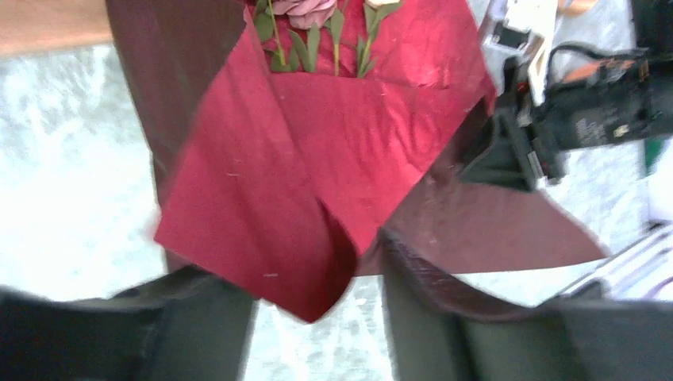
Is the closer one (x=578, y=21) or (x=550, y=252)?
(x=550, y=252)

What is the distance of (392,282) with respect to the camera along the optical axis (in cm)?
11.2

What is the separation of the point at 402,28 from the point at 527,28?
130 mm

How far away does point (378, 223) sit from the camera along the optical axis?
1.019ft

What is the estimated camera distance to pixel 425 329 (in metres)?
0.072

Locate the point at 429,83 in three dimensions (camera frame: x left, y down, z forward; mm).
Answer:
(-96, -111, 349)

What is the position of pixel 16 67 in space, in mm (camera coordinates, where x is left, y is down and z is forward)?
(212, -83, 226)

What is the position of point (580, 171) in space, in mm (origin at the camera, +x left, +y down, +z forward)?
(-345, -29, 477)

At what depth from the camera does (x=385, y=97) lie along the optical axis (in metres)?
0.319

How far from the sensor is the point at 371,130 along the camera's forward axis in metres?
0.311

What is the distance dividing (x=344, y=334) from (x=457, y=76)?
29.4cm

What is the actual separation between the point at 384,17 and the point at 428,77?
0.240 feet

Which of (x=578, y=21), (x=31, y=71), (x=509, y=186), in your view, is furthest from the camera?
(x=578, y=21)

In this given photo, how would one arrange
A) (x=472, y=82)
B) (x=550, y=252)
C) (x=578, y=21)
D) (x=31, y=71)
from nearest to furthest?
(x=31, y=71) → (x=472, y=82) → (x=550, y=252) → (x=578, y=21)

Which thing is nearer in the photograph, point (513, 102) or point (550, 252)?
point (513, 102)

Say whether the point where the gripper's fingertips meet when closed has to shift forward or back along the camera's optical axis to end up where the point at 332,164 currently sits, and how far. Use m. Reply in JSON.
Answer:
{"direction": "forward", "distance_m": 0.149}

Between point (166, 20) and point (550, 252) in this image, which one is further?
point (550, 252)

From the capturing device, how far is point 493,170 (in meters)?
0.330

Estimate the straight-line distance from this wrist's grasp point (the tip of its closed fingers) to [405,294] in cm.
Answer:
6.3

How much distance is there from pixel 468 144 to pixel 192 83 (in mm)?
282

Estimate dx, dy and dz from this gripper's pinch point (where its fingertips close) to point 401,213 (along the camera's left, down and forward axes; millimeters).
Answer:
(-74, 4, 206)

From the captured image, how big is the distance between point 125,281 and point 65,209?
0.225 ft

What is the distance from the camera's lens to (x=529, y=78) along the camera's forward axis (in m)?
0.261

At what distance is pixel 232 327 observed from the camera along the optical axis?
0.102m

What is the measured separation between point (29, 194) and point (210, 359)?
24.0cm

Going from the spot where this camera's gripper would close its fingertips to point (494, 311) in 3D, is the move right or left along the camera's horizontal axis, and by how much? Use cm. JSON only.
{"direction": "right", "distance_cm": 3.4}

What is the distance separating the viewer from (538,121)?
26.4 centimetres
